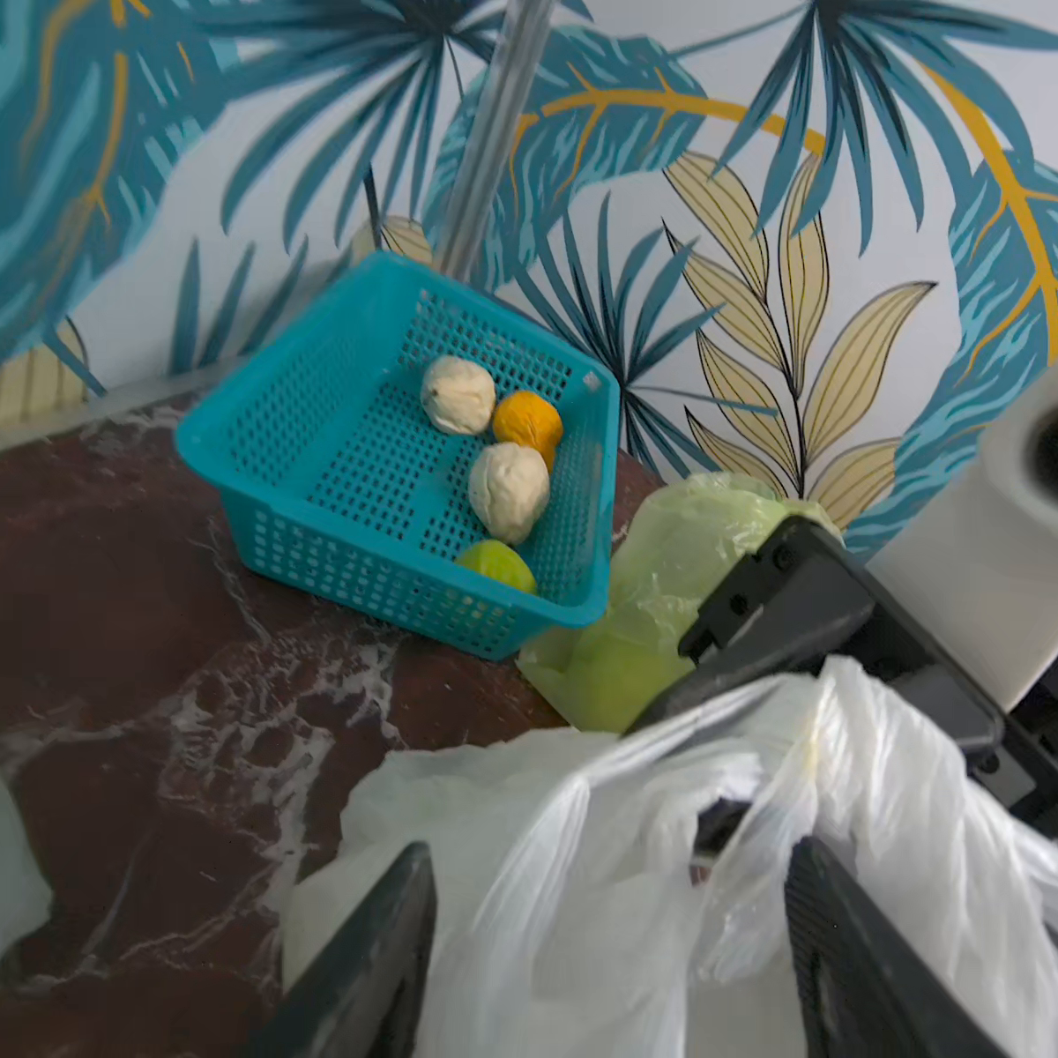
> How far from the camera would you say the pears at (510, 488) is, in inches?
19.8 in
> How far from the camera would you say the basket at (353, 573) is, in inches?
14.9 in
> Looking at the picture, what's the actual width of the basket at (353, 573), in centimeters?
26.6 cm
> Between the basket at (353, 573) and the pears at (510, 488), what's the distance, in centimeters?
15.8 cm
